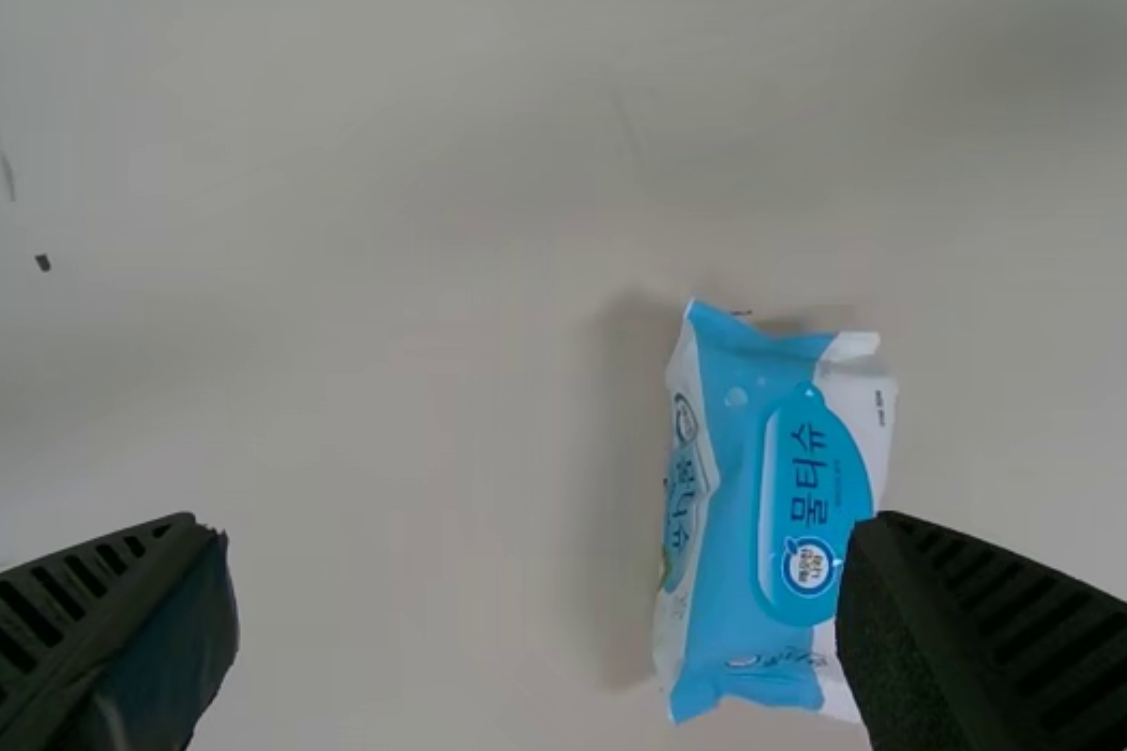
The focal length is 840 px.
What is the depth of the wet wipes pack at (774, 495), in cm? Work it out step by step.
True size ≈ 13.5 cm
Edge pixels: (764, 705), (783, 338)
Size in pixels = √((783 − 764)² + (705 − 338)²) = 367 px
Distance from the camera = focal length × true size ÷ size in pixels = 840 × 13.5 ÷ 367 = 30.9 cm
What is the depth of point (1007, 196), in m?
0.39
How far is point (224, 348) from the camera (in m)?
0.31
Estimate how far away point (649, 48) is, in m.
0.36
